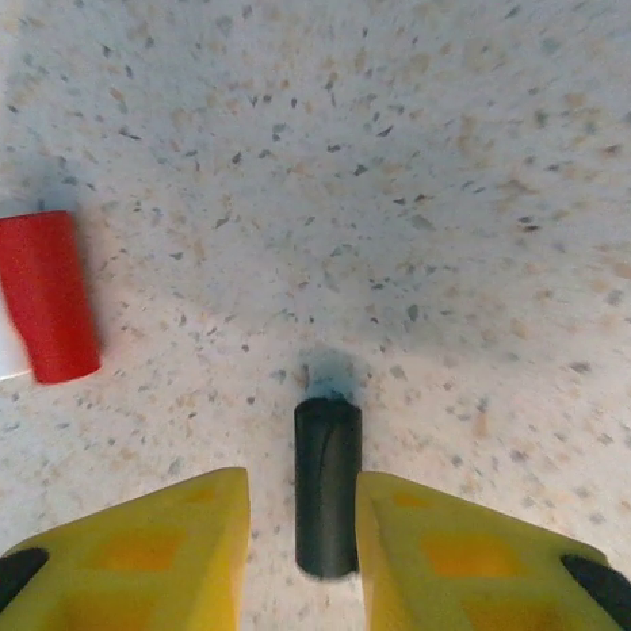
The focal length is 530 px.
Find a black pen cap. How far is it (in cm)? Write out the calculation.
Pixel: (328, 482)
Edges: (328, 397), (329, 580)
Size in pixels = √((329 - 328)² + (580 - 397)²) = 183 px
Physical size ≈ 4.0 cm
Distance from the camera = focal length · physical size / size in pixels = 530 · 4.0 / 183 = 11.6 cm
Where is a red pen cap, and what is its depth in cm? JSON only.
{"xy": [44, 295], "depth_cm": 11.5}
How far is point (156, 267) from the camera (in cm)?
12.3
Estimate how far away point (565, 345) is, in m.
0.109
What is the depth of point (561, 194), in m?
0.103
